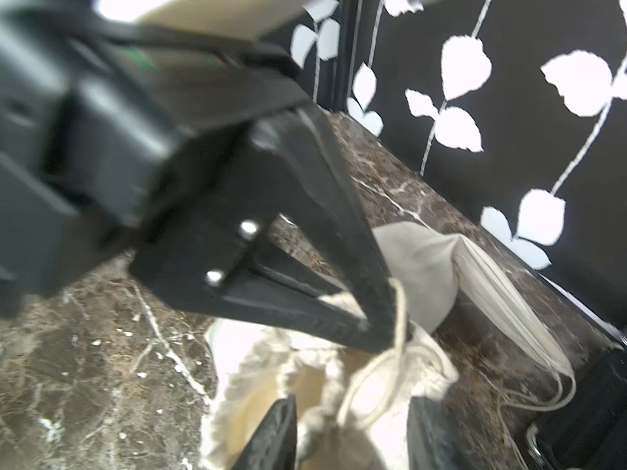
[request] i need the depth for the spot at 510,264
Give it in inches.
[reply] 19.3in
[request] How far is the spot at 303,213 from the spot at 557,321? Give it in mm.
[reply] 516mm
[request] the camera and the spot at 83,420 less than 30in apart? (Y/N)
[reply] Y
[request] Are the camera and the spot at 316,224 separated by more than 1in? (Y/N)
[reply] Y
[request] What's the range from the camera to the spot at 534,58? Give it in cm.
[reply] 41.1cm
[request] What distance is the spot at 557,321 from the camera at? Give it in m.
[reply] 0.425m
